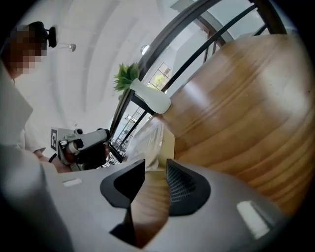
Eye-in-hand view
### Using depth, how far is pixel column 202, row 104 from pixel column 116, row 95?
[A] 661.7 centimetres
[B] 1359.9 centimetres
A

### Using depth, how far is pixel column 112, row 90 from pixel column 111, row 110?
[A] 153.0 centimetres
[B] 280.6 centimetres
A

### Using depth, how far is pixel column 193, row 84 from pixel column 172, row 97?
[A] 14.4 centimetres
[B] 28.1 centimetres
A

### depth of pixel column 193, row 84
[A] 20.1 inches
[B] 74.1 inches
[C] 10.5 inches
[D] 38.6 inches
C

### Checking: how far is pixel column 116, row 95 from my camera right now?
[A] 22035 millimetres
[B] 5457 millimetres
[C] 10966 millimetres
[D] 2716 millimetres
B

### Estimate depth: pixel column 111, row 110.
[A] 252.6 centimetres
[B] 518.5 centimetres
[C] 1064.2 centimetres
B

